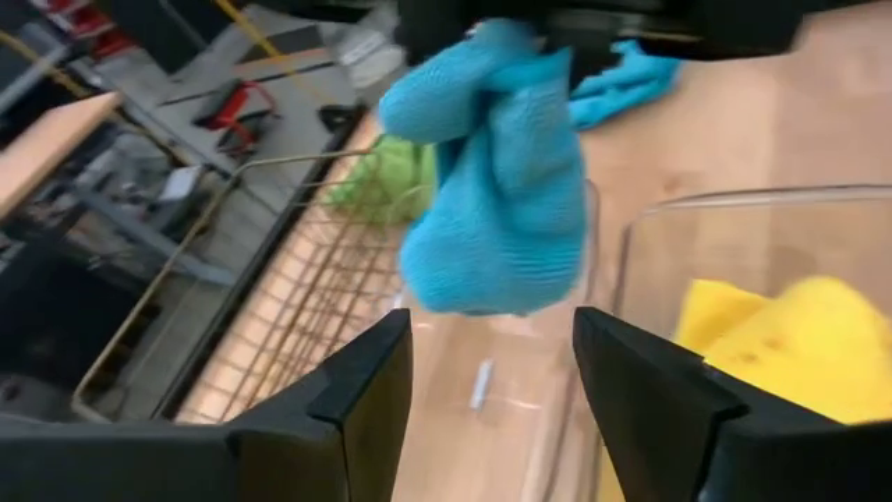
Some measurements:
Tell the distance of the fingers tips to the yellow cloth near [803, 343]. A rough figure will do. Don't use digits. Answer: eight inches
